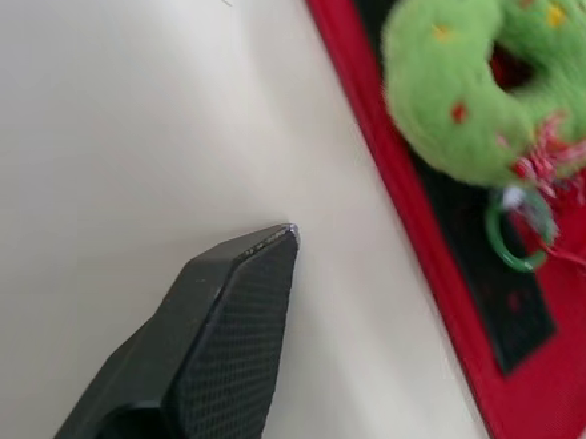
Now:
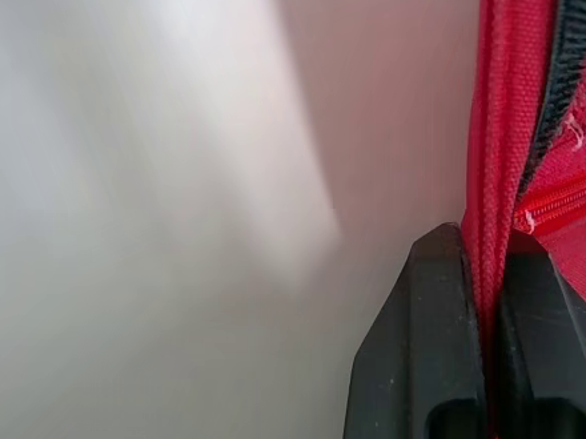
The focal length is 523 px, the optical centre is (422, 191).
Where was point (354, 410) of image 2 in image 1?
on the gripper
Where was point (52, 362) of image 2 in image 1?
out of view
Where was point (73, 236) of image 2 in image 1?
out of view
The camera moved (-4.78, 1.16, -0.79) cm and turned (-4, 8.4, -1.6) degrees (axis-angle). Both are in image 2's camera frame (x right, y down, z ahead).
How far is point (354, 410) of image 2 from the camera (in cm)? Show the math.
Same point in image 1: it moves with the camera, so can't triangulate
Depth by eye ≈ 6.0 cm
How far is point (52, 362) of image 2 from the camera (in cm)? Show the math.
Same point in image 1: out of view, so can't triangulate
Depth by eye ≈ 6.0 cm
